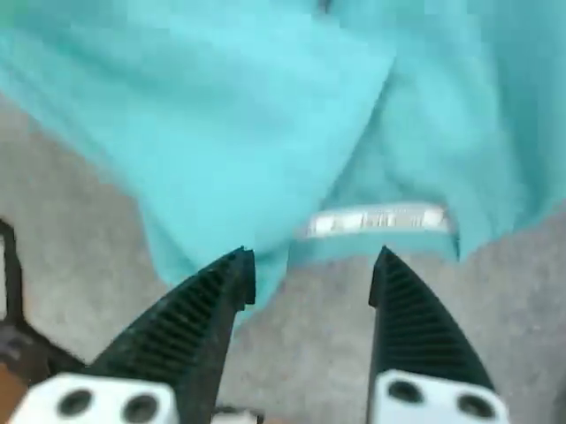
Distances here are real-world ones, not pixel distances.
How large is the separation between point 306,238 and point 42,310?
0.146 metres

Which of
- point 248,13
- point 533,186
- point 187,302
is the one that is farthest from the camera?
point 533,186

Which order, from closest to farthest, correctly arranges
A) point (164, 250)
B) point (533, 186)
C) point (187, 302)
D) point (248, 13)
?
point (187, 302) < point (248, 13) < point (533, 186) < point (164, 250)

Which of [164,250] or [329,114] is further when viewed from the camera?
[164,250]

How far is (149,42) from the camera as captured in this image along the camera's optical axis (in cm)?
14.1

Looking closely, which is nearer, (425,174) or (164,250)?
(425,174)

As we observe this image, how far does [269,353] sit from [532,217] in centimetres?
14.5

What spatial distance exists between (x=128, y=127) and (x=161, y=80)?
23 mm

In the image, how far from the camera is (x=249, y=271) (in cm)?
13.0

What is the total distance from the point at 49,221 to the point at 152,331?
0.393 ft

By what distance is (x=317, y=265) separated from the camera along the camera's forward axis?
0.190 metres

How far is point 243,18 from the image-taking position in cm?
13.6

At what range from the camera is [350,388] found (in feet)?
0.770

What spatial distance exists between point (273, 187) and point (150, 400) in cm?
10.5

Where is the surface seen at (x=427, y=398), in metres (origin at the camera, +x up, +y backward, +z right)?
(-0.035, -0.073, 0.027)

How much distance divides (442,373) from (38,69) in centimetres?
15.5

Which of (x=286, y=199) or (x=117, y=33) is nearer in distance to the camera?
(x=117, y=33)

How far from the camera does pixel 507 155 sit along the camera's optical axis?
15.7cm

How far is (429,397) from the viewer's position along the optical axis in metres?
0.073

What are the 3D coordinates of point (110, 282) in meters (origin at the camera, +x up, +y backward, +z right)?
(-0.037, -0.201, -0.083)

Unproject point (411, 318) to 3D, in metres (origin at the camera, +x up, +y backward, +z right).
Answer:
(-0.027, -0.098, 0.032)

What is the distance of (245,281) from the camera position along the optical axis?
0.127 metres

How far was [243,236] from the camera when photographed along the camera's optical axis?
0.581ft
